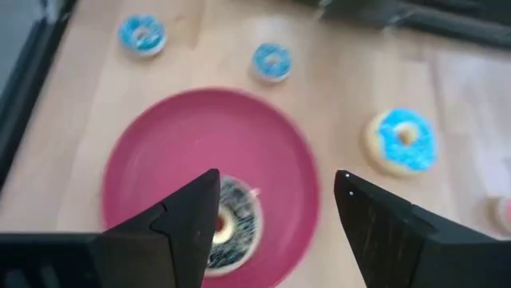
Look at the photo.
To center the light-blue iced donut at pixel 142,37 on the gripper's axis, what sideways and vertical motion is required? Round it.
left by 14 cm and up by 7 cm
